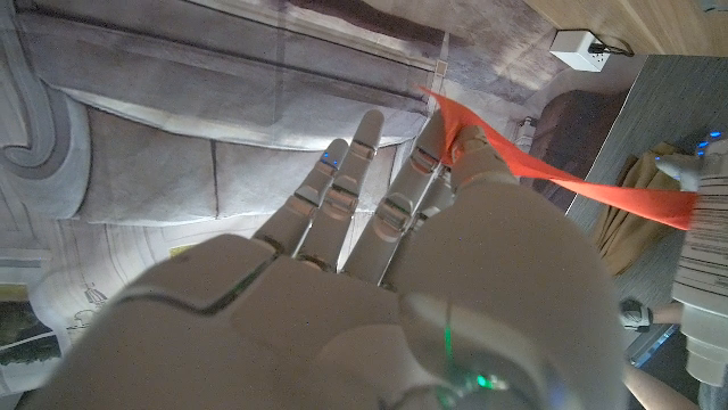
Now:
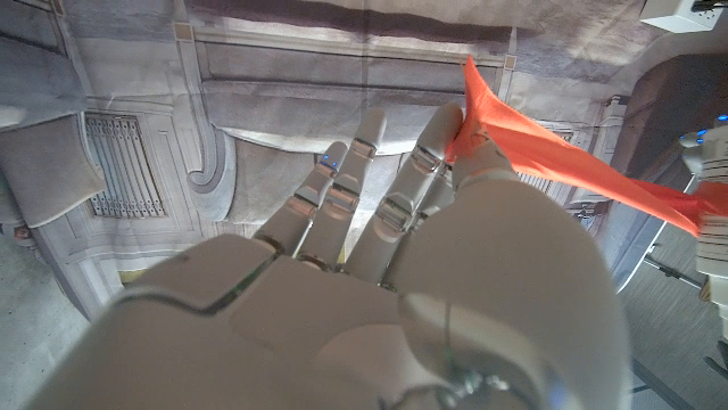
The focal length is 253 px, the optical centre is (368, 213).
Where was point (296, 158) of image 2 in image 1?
[186, 144]
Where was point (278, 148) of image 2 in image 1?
[158, 128]
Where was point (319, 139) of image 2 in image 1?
[218, 122]
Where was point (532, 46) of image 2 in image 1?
[463, 55]
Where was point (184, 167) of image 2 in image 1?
out of view
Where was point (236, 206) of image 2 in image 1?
[92, 200]
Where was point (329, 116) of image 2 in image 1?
[232, 95]
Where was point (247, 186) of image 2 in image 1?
[110, 173]
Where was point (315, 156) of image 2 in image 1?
[213, 143]
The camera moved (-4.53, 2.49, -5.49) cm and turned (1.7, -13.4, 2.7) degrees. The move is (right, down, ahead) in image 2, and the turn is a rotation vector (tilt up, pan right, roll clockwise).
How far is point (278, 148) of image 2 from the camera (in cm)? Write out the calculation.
Same point in image 1: (158, 128)
Lens distortion: small
With the camera's turn undone = (158, 128) rotated by (-1.7, 13.4, -2.7) degrees = (241, 155)
Disparity in x = 241 - 278 = -37 px
Pixels from centre = 241 - 368 = -127 px
Depth = (focal length * move right - pixels from centre * move ahead) / disparity = (253 * (-4.53) - (-127) * (-5.49)) / (-37) = (-1146.09 - 697.23) / (-37) = -1843.32 / (-37) = 49.8 cm
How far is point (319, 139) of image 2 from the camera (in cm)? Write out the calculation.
Same point in image 1: (218, 122)
Lens distortion: small
With the camera's turn undone = (218, 122) rotated by (-1.7, 13.4, -2.7) degrees = (287, 144)
Disparity in x = 287 - 319 = -32 px
Pixels from centre = 287 - 368 = -81 px
Depth = (focal length * move right - pixels from centre * move ahead) / disparity = (253 * (-4.53) - (-81) * (-5.49)) / (-32) = (-1146.09 - 444.69) / (-32) = -1590.78 / (-32) = 49.7 cm
